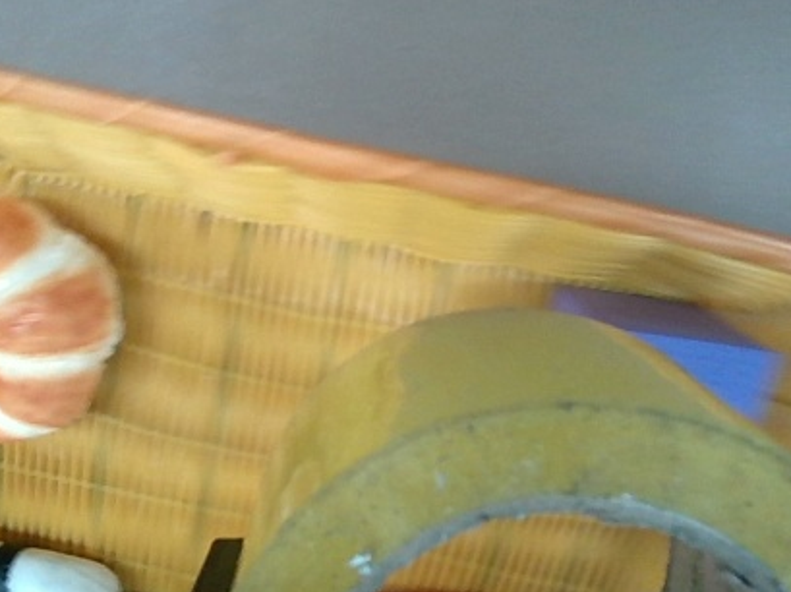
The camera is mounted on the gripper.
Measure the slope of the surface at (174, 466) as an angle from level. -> approx. 0°
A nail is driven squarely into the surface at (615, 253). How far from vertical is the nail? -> approx. 63°
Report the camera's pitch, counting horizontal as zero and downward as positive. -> approx. 77°
